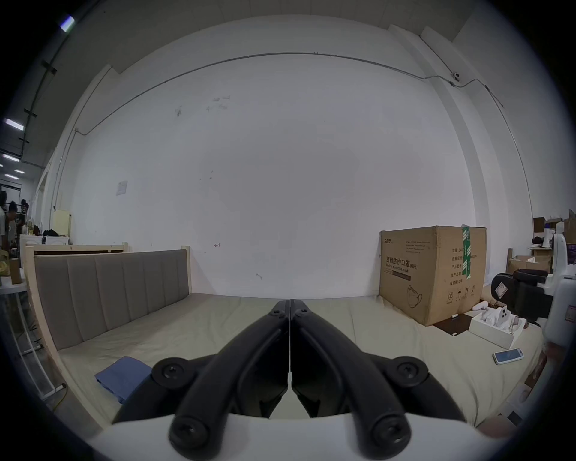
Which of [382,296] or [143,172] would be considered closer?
[382,296]

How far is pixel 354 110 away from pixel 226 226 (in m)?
1.539

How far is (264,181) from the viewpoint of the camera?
4.117 feet

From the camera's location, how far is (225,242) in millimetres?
1239

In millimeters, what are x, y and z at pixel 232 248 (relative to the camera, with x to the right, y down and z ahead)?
(-417, 133, 1234)

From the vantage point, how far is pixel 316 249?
3.988 ft

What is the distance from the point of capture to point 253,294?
1.210 m

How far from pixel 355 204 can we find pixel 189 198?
4.427 feet

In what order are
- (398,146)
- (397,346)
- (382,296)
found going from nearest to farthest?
(397,346), (382,296), (398,146)

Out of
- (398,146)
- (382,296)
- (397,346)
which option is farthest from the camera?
(398,146)

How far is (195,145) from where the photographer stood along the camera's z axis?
1.298 meters

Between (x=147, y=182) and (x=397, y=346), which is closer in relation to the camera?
(x=397, y=346)

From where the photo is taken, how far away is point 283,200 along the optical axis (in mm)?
1242

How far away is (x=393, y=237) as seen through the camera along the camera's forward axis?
101.0cm

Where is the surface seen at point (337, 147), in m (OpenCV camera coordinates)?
(0.401, -0.684, 1.251)

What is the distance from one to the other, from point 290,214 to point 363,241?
590 millimetres

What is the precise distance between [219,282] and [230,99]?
5.677 ft

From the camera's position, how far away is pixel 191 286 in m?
1.217

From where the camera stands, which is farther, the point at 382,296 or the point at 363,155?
the point at 363,155

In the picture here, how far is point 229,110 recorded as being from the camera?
1.308 metres

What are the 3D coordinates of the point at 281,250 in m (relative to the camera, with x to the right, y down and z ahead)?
(-0.050, 0.140, 1.223)

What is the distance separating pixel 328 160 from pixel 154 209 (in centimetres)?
161.0

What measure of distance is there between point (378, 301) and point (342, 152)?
1.163m
